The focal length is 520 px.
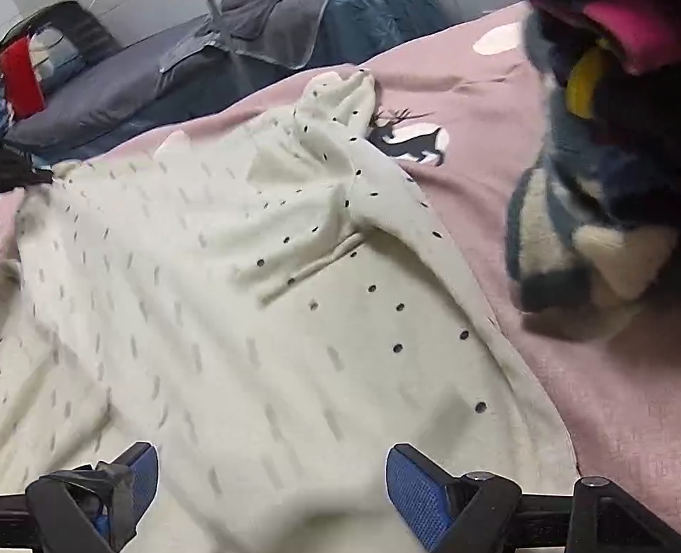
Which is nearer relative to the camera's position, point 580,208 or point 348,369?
point 580,208

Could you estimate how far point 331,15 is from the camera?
85.6cm

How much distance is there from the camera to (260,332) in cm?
22.8

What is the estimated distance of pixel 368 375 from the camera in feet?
0.62

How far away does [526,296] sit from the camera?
16.4 cm

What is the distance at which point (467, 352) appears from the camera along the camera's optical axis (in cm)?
17.6

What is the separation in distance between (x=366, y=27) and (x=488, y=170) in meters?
0.77

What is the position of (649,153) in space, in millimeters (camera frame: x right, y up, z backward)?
(67, 28, -96)

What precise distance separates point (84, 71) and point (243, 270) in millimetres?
1997

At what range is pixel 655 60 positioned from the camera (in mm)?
78

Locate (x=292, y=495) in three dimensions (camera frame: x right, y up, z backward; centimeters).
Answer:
(-1.4, -6.8, -15.3)

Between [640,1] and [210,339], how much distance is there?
8.32 inches

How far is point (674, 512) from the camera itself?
0.309ft

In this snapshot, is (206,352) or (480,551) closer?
(480,551)

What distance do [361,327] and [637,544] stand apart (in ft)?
0.49

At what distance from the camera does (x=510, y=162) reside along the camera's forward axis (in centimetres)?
25.4

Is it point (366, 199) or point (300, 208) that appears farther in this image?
point (300, 208)

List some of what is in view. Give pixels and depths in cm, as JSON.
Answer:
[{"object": "pink spotted bedsheet", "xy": [658, 427], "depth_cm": 11.1}]
